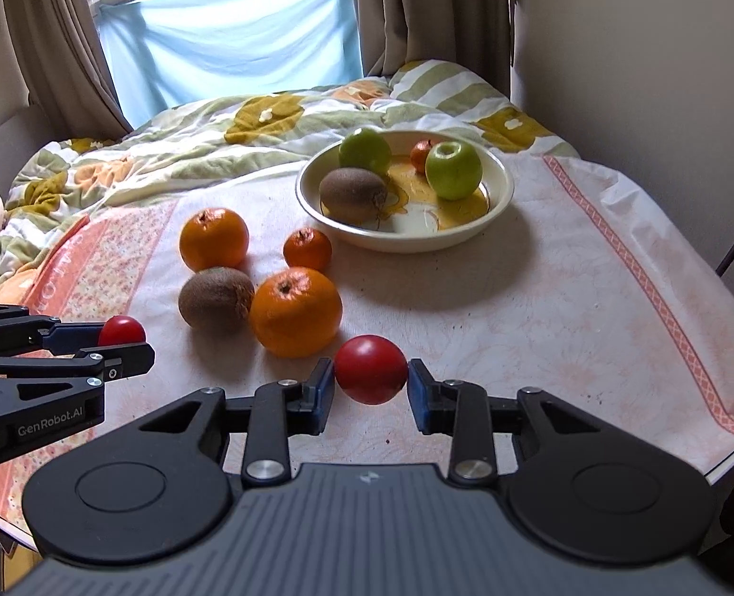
Give the 3D distance separating the spot at (581, 141) and the spot at (162, 184). [millimetres]
Answer: roughly 1231 millimetres
Can you tell me whether the spot at (125, 133) or the spot at (581, 141) is closer to the camera?
Answer: That would be the spot at (581, 141).
Pick the nearer of the spot at (258, 253) and the spot at (543, 293).
Answer: The spot at (543, 293) is the nearer one.
Checking: how far is the spot at (256, 106) from my camera right now in millimetres?
Answer: About 942 millimetres.
Does the camera see the spot at (481, 190) at a greater distance than the spot at (162, 184)?
Answer: No
